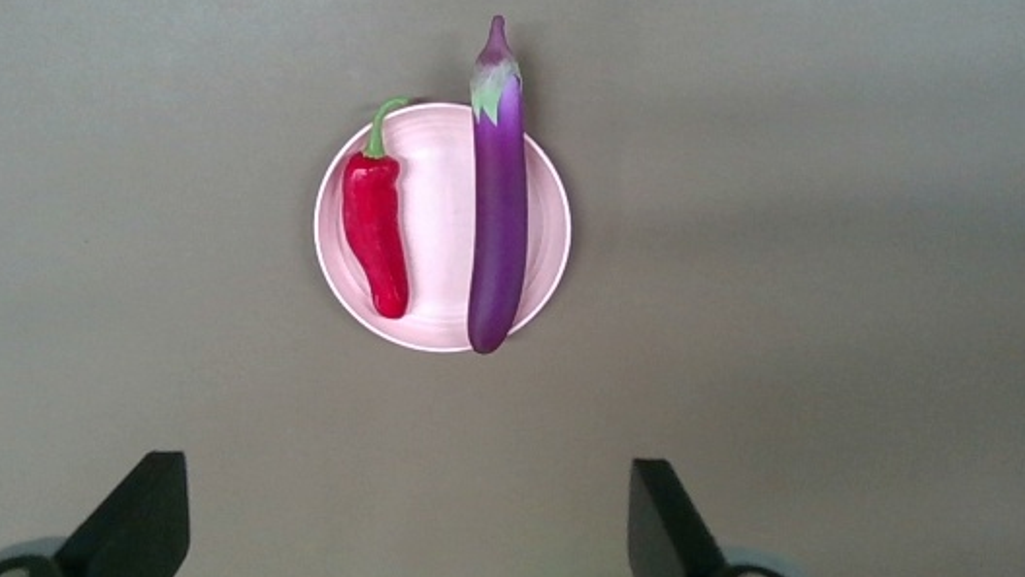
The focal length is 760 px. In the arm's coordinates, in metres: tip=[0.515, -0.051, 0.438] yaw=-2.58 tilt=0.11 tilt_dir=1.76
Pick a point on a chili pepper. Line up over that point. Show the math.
Chili pepper: pixel (369, 179)
Spot straight below the gripper: (465, 190)
Error right in the image ≈ -0.069 m
Error up in the image ≈ 0.015 m
Image right, in the arm's axes = (cos(yaw), sin(yaw)) = (cos(-2.58), sin(-2.58)) = (-0.846, -0.533)
Image up, in the arm's axes = (-sin(yaw), cos(yaw)) = (0.533, -0.846)
Move = error right · image right + error up · image up = -0.069 · (-0.846, -0.533) + 0.015 · (0.533, -0.846) = (0.066, 0.024) m
Target = tip + move = (0.515, -0.051) + (0.066, 0.024) = (0.581, -0.027) m
Distance to move = √(0.066² + 0.024²) = 0.070 m
Already lined up (within 0.02 m)? 0.070 ≥ 0.02, so no
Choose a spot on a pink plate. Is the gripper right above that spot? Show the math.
Pink plate: pixel (431, 133)
Spot straight below the gripper: (465, 190)
Error right in the image ≈ -0.026 m
Error up in the image ≈ 0.046 m
Image right, in the arm's axes = (cos(yaw), sin(yaw)) = (cos(-2.58), sin(-2.58)) = (-0.846, -0.533)
Image up, in the arm's axes = (-sin(yaw), cos(yaw)) = (0.533, -0.846)
Move = error right · image right + error up · image up = -0.026 · (-0.846, -0.533) + 0.046 · (0.533, -0.846) = (0.047, -0.025) m
Target = tip + move = (0.515, -0.051) + (0.047, -0.025) = (0.562, -0.076) m
Distance to move = √(0.047² + (-0.025)²) = 0.053 m
Lined up (within 0.02 m)? 0.053 ≥ 0.02, so no
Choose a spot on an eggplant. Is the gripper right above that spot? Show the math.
Eggplant: pixel (499, 249)
Spot straight below the gripper: (465, 190)
Error right in the image ≈ 0.025 m
Error up in the image ≈ -0.033 m
Image right, in the arm's axes = (cos(yaw), sin(yaw)) = (cos(-2.58), sin(-2.58)) = (-0.846, -0.533)
Image up, in the arm's axes = (-sin(yaw), cos(yaw)) = (0.533, -0.846)
Move = error right · image right + error up · image up = 0.025 · (-0.846, -0.533) + (-0.033) · (0.533, -0.846) = (-0.039, 0.015) m
Target = tip + move = (0.515, -0.051) + (-0.039, 0.015) = (0.476, -0.036) m
Distance to move = √((-0.039)² + 0.015²) = 0.042 m
Lined up (within 0.02 m)? 0.042 ≥ 0.02, so no
